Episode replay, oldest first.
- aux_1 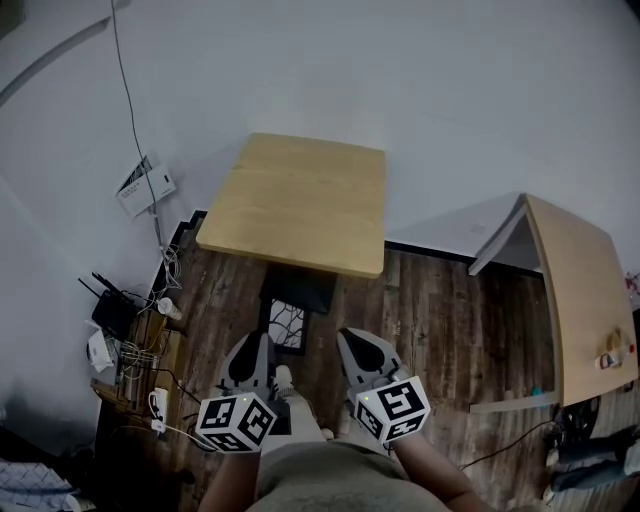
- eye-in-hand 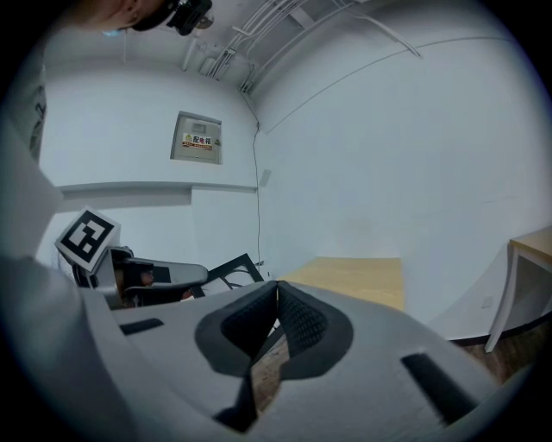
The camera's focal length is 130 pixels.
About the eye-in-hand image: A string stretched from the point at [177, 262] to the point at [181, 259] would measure 4cm.
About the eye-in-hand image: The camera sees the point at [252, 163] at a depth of 134cm.
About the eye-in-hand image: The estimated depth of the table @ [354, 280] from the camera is 51cm.
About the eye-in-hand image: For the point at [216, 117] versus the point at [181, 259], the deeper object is the point at [216, 117].
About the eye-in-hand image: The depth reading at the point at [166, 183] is 84cm.
